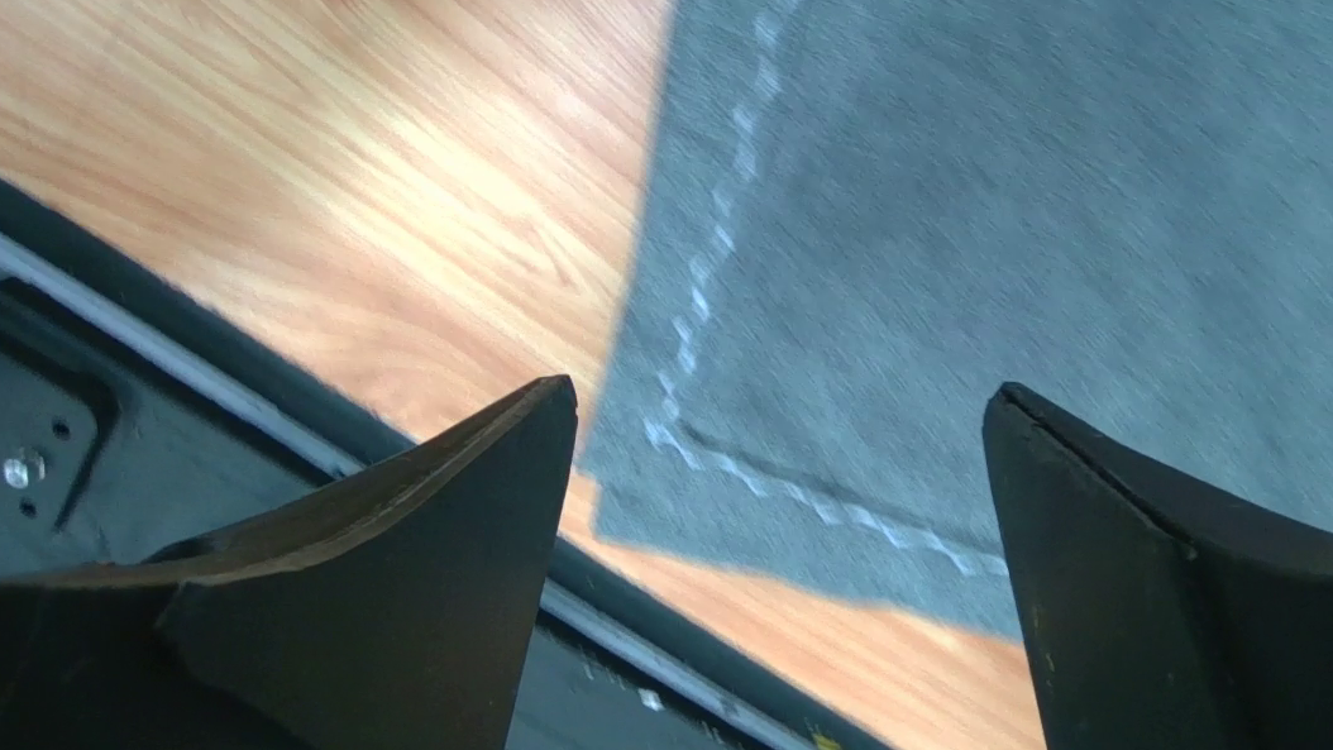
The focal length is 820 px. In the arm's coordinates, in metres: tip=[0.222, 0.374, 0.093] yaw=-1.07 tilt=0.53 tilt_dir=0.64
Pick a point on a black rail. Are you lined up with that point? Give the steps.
Black rail: pixel (92, 364)
Where the gripper would land: (803, 264)
Error right in the picture ≈ -0.227 m
Error up in the picture ≈ -0.035 m
Picture right, in the arm's axes = (cos(yaw), sin(yaw)) = (cos(-1.07), sin(-1.07)) = (0.480, -0.877)
Picture up, in the arm's axes = (-sin(yaw), cos(yaw)) = (0.877, 0.480)
Move = error right * picture right + error up * picture up = -0.227 * (0.480, -0.877) + (-0.035) * (0.877, 0.480) = (-0.140, 0.182) m
New position = tip + move = (0.222, 0.374) + (-0.140, 0.182) = (0.082, 0.556) m
Length of the move = sqrt((-0.140)^2 + 0.182^2) = 0.230 m
Lined up (within 0.02 m)? 0.230 >= 0.02, so no
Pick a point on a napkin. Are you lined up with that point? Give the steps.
Napkin: pixel (1157, 137)
Where the gripper would land: (803, 264)
Error right in the picture ≈ 0.090 m
Error up in the picture ≈ 0.035 m
Picture right, in the arm's axes = (cos(yaw), sin(yaw)) = (cos(-1.07), sin(-1.07)) = (0.480, -0.877)
Picture up, in the arm's axes = (-sin(yaw), cos(yaw)) = (0.877, 0.480)
Move = error right * picture right + error up * picture up = 0.090 * (0.480, -0.877) + 0.035 * (0.877, 0.480) = (0.074, -0.062) m
New position = tip + move = (0.222, 0.374) + (0.074, -0.062) = (0.296, 0.312) m
Length of the move = sqrt(0.074^2 + (-0.062)^2) = 0.097 m
Lined up (within 0.02 m)? 0.097 >= 0.02, so no
